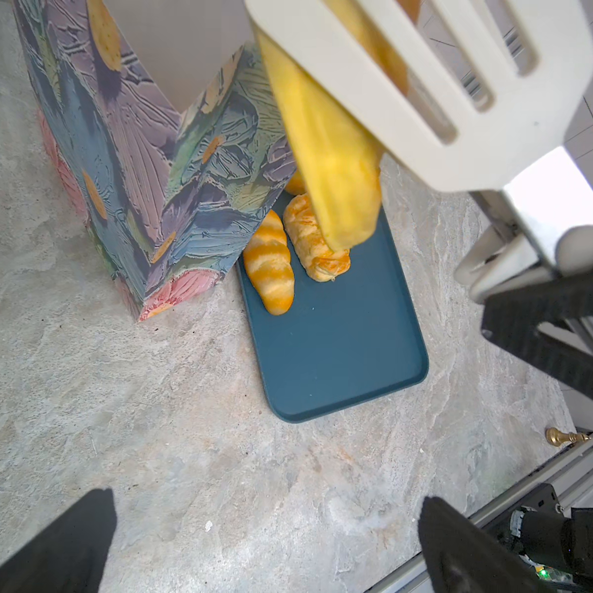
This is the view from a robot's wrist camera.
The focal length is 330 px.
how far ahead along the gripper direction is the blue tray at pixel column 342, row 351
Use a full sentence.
For the fingertips to be even with the blue tray at pixel column 342, row 351, the arm must advance 12.5 in.

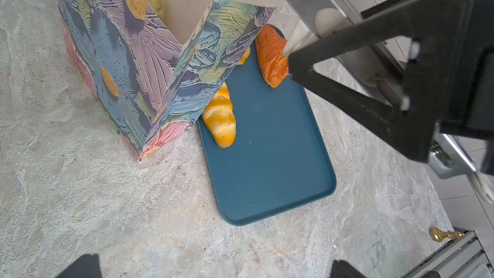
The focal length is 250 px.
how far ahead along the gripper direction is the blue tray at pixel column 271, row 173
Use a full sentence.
For the fingertips to be even with the blue tray at pixel column 271, row 173, the arm must advance 12.4 in.

